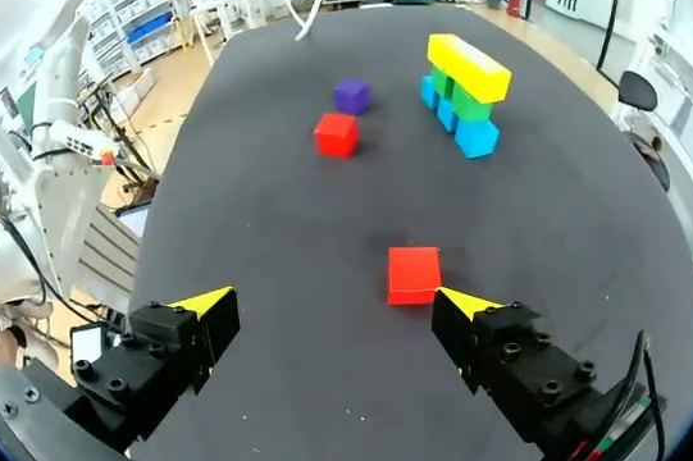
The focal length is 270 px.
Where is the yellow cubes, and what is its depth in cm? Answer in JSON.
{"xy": [466, 64], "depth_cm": 19.7}
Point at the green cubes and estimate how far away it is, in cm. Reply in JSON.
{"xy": [469, 101], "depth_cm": 21.3}
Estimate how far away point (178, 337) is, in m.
0.057
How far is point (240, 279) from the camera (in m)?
0.189
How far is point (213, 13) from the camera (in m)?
2.753
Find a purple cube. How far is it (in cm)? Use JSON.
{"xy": [350, 96], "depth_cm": 27.7}
